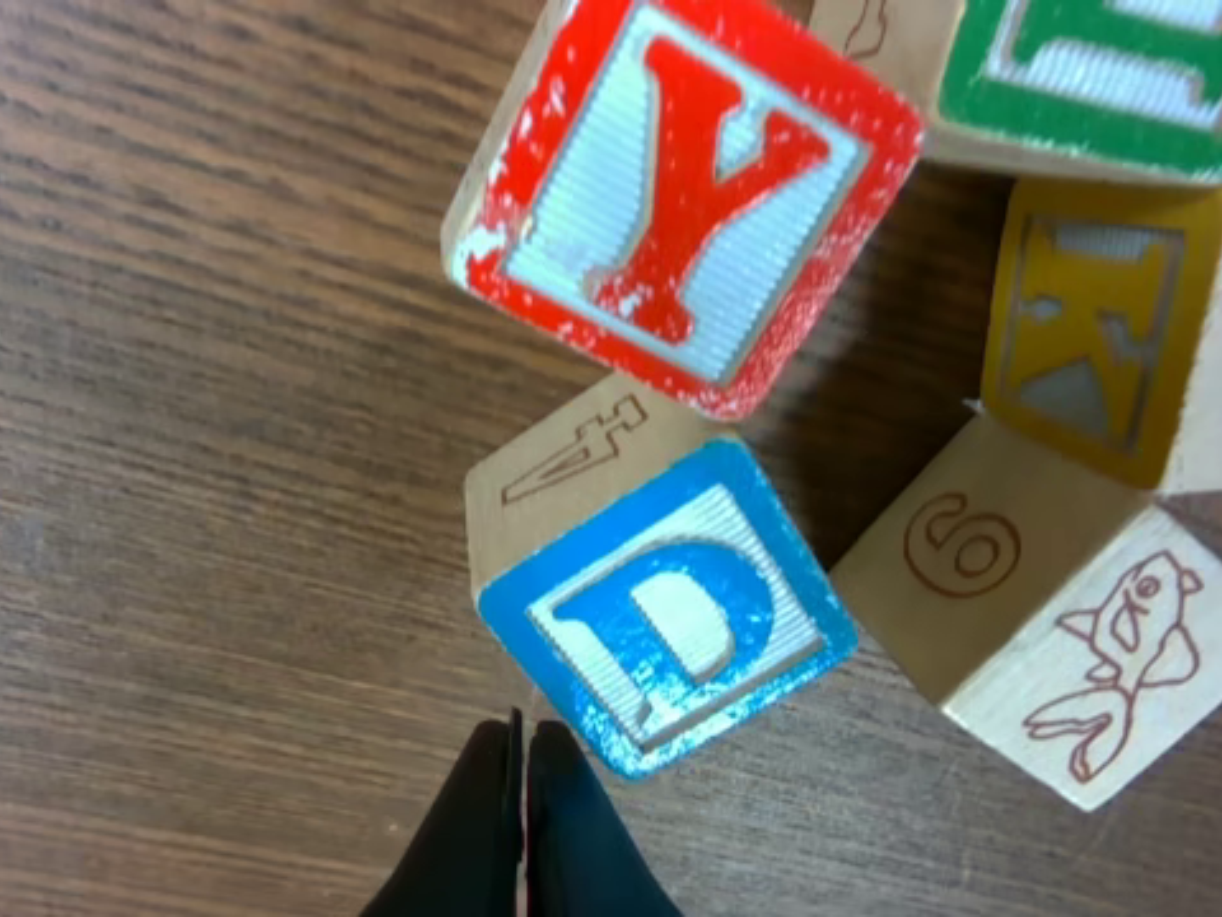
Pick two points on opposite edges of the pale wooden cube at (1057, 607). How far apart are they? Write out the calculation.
Physical size ≈ 2.9 cm
Edges: (957, 720), (1151, 504)
Size in the image = √((1151 - 957)² + (720 - 504)²) = 290 px
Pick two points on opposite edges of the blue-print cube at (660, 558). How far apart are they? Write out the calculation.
Physical size ≈ 3.0 cm
Edges: (510, 651), (772, 490)
Size in the image = √((772 - 510)² + (651 - 490)²) = 308 px
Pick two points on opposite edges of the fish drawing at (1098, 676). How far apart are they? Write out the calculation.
Physical size ≈ 2.4 cm
Edges: (1039, 739), (1196, 572)
Size in the image = √((1196 - 1039)² + (739 - 572)²) = 229 px
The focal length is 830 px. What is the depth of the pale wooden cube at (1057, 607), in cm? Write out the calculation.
Distance from the camera = focal length × physical size / size in the image = 830 × 2.9 / 290 = 8.3 cm
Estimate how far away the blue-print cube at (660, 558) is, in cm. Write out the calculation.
Distance from the camera = focal length × physical size / size in the image = 830 × 3.0 / 308 = 8.1 cm
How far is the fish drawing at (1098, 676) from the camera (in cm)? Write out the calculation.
Distance from the camera = focal length × physical size / size in the image = 830 × 2.4 / 229 = 8.7 cm
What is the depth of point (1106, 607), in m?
0.09
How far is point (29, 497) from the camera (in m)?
0.10
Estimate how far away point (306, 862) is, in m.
0.13
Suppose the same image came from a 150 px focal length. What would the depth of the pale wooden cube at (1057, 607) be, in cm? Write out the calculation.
Distance from the camera = focal length × physical size / size in the image = 150 × 2.9 / 290 = 1.5 cm
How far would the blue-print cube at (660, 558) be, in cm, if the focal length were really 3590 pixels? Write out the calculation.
Distance from the camera = focal length × physical size / size in the image = 3590 × 3.0 / 308 = 35.0 cm
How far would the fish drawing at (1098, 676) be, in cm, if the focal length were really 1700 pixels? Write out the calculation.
Distance from the camera = focal length × physical size / size in the image = 1700 × 2.4 / 229 = 17.8 cm
